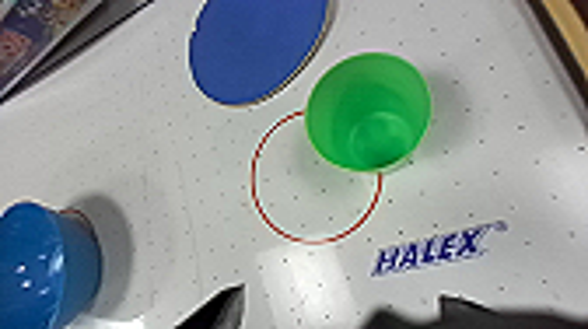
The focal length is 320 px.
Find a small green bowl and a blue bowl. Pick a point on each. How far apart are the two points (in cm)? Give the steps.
Small green bowl: at (369, 113), depth ≈ 23.9 cm
Blue bowl: at (43, 264), depth ≈ 35.8 cm
Offset across the image ≈ 37.2 cm
Depth offset = 35.8 − 23.9 = 11.9 cm
Distance = √(offset across the image² + depth offset²) = √(37.2² + 11.9²) = 39.1 cm
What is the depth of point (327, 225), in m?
0.247
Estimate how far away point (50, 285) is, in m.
0.355
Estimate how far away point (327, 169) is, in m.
0.253
